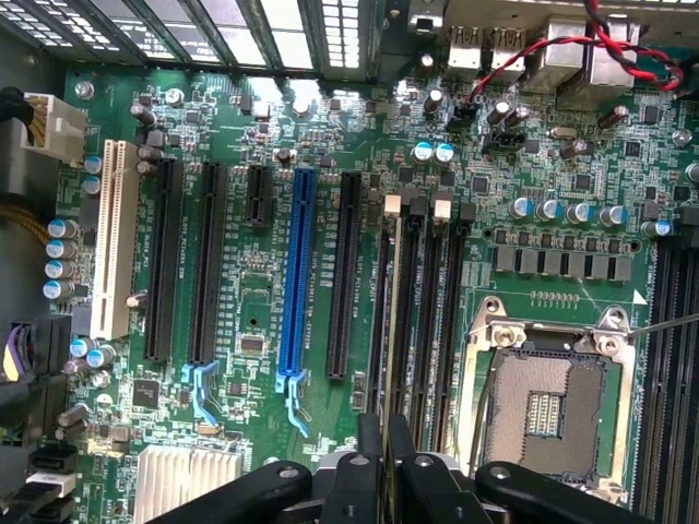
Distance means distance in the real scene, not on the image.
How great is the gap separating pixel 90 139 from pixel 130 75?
0.113ft

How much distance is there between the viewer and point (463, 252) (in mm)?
191

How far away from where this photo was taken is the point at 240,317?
197 millimetres

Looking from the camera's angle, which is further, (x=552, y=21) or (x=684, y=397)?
(x=684, y=397)

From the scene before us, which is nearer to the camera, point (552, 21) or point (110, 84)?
point (552, 21)

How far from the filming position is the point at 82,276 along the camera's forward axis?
196 millimetres

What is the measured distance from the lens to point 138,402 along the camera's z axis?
7.77 inches

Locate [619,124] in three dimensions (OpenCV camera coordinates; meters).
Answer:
(0.122, -0.064, 0.192)

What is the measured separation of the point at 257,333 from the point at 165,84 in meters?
0.122

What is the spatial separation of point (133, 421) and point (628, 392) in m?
0.228

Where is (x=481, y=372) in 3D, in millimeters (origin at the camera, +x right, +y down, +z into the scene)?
(60, 48, 194)

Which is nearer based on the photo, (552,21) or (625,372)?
(552,21)

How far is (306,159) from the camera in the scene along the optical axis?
19.5 cm

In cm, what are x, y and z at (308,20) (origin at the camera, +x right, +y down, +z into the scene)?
(-1.4, -8.5, 14.6)

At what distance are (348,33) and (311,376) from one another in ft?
0.465

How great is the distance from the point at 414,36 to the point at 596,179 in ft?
0.338

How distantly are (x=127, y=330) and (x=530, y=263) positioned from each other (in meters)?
0.183

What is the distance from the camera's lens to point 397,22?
174mm

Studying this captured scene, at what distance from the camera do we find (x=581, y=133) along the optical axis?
192mm

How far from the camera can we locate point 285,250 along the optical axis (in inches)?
7.73

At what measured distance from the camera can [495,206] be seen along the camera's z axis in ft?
0.635
